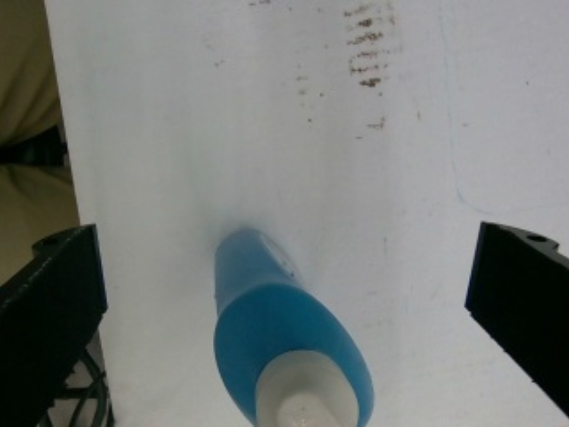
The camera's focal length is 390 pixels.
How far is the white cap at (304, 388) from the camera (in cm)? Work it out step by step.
Actual span ≈ 3.0 cm
Edges: (256, 388), (352, 388)
Span in the image = 352 − 256 = 96 px
Depth = focal length × actual span ÷ span in the image = 390 × 3.0 ÷ 96 = 12.2 cm
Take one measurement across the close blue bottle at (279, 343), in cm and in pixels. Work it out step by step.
Actual span ≈ 4.7 cm
Edges: (226, 386), (325, 307)
Span in the image = √((325 − 226)² + (386 − 307)²) = 127 px
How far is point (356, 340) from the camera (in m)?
0.317
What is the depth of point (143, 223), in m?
0.302
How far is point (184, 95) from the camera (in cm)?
29.6
